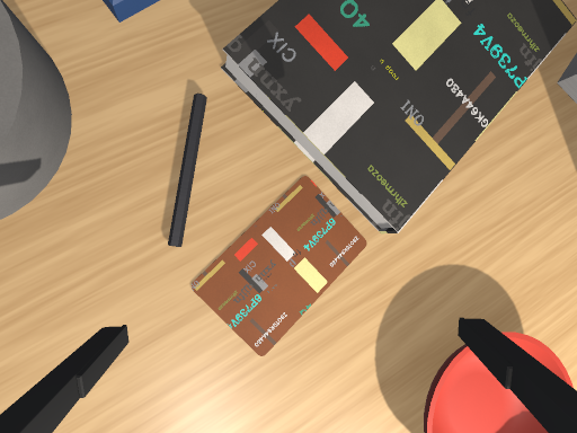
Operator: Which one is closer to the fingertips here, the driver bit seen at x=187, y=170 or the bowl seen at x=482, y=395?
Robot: The driver bit — that one's closer.
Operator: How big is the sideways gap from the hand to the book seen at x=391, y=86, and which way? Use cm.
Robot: Looks like 5.4 cm to the right.
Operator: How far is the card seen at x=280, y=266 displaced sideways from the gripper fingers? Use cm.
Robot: Best guess: 0.6 cm to the left.
